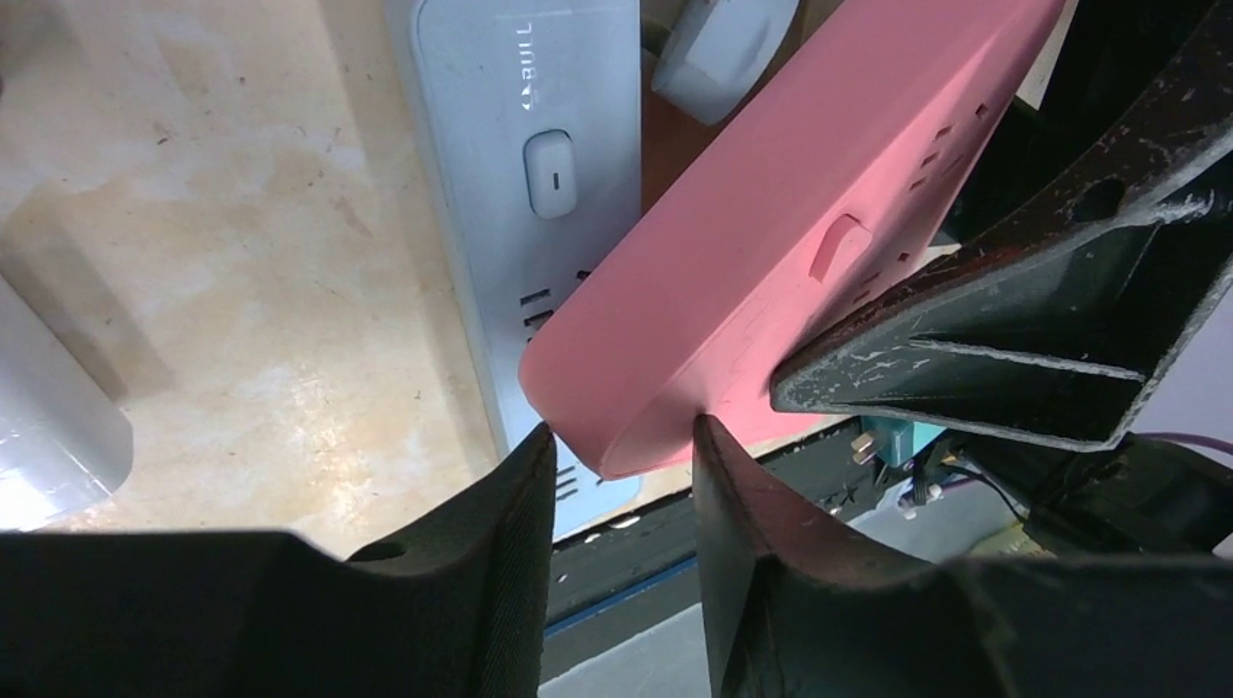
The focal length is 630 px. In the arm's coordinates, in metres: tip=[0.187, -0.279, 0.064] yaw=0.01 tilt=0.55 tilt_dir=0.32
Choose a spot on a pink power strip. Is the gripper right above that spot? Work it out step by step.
Pink power strip: pixel (794, 224)
Spot straight below the gripper: (626, 430)
Offset right in the image ~ 0.030 m
Offset up in the image ~ 0.053 m
Image right, in the arm's axes = (cos(yaw), sin(yaw)) = (cos(0.01), sin(0.01)) = (1.000, 0.010)
Image up, in the arm's axes = (-sin(yaw), cos(yaw)) = (-0.010, 1.000)
Move = offset right * image right + offset up * image up = 0.030 * (1.000, 0.010) + 0.053 * (-0.010, 1.000) = (0.029, 0.053) m
New position = tip + move = (0.187, -0.279) + (0.029, 0.053) = (0.216, -0.226) m
Length of the move = sqrt(0.029**2 + 0.053**2) = 0.060 m
Lined up (within 0.02 m)? 0.060 >= 0.02, so no
